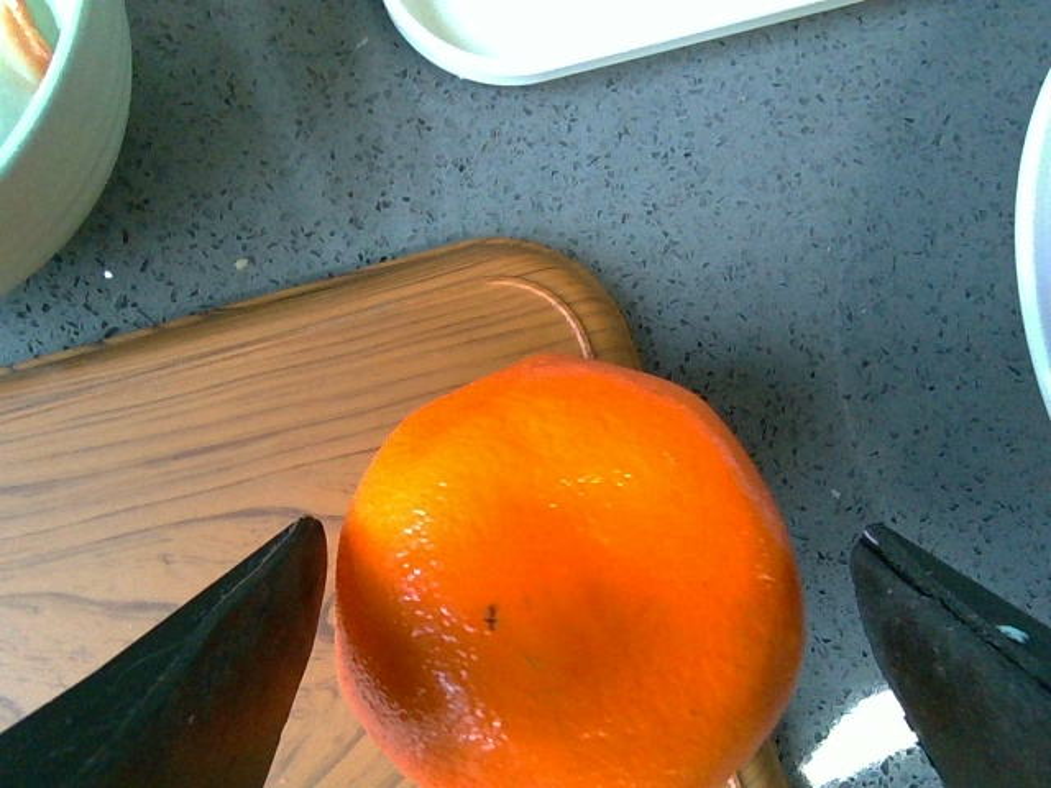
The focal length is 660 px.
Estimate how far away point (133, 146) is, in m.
0.165
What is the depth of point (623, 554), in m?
0.083
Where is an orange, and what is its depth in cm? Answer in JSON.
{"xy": [570, 600], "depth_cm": 8.2}
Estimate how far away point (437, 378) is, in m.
0.153
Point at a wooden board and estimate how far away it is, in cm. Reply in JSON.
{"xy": [166, 447], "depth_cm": 14.5}
